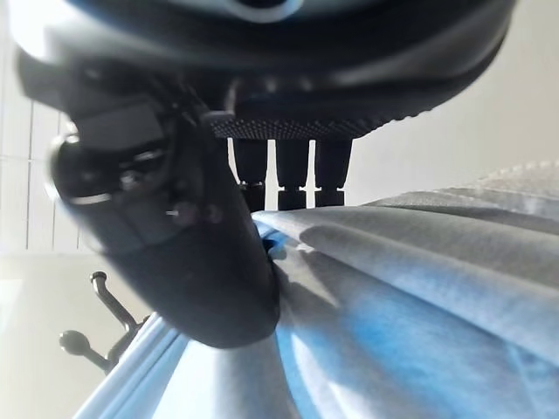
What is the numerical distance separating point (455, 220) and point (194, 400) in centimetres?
10.3

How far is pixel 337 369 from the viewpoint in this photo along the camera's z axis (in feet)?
0.238

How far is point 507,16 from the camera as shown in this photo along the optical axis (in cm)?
6.3

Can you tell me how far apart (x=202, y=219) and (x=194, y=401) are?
2.23 inches

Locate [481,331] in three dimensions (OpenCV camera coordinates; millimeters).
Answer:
(51, 28, 66)

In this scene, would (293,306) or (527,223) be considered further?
(527,223)

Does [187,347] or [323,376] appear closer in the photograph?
[323,376]

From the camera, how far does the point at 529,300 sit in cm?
6.0

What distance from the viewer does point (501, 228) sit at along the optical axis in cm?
8.8

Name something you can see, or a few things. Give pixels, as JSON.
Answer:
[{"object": "cloth", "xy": [419, 288]}]

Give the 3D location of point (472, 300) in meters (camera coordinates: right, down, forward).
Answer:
(0.049, 0.021, 0.067)

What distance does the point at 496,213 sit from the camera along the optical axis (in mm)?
133

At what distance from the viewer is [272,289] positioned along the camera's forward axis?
84 millimetres

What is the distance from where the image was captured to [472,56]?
0.214ft

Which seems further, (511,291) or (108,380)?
(108,380)

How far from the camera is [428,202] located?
0.147 m

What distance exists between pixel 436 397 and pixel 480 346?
0.017m

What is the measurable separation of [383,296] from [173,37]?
81 mm
